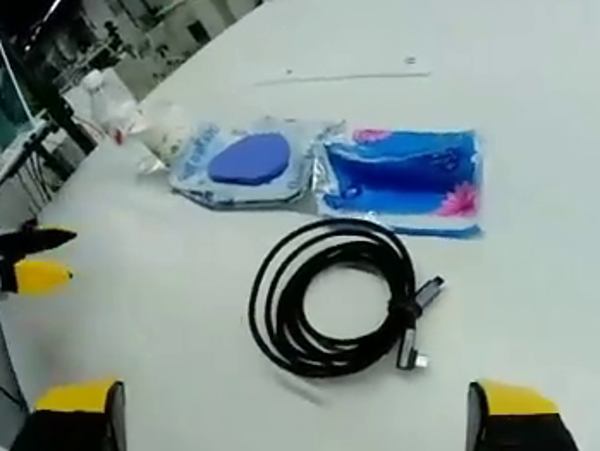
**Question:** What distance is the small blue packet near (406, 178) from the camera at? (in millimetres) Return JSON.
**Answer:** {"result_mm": 277}

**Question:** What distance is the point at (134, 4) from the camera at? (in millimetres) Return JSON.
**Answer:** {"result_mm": 4312}

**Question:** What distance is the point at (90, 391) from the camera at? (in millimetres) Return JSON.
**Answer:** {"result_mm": 89}

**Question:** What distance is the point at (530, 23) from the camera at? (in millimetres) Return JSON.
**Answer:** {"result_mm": 380}

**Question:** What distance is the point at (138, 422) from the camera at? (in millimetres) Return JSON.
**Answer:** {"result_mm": 241}

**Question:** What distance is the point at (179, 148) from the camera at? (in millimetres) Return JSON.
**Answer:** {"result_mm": 449}

